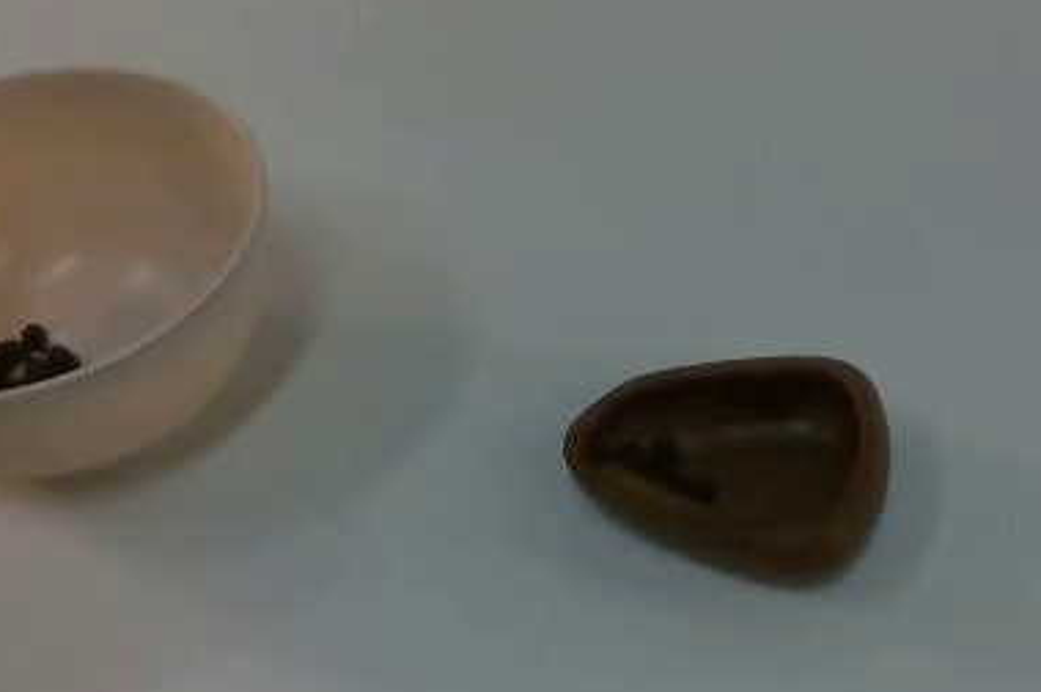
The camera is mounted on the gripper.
To sit in the horizontal centre of the image, should the bowl at 20,221 move right or left?

right

Tell me whether the bowl at 20,221 is left or right of the cup in the image.

left

Which direction in the image, down or up, should the bowl at 20,221 be moved toward the cup?

down

